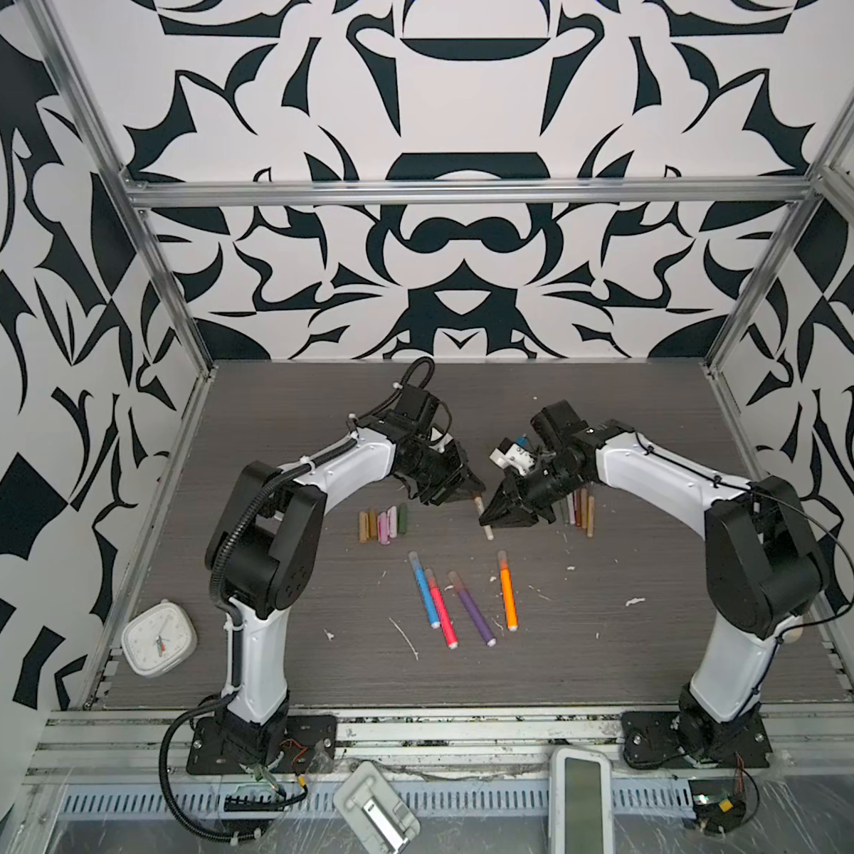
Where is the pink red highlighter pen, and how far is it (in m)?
(444, 618), 0.860 m
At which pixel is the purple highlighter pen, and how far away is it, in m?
(487, 637), 0.845 m
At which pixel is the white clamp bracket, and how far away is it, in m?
(373, 813), 0.684 m
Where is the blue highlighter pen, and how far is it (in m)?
(422, 581), 0.896 m
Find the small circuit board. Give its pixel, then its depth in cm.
(718, 806), 71.1 cm
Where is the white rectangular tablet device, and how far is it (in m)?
(579, 781), 0.687 m
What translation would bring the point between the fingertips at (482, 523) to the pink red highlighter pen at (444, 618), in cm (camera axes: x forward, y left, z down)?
0.1, 6.1, 15.1
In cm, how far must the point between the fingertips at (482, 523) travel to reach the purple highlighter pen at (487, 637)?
17.6
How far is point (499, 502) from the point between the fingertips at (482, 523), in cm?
4.5
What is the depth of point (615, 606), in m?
0.875
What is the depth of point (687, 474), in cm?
57.4
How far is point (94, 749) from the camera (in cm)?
76.8
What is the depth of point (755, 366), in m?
1.139
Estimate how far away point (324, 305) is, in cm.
115.9
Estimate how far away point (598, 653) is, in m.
0.834
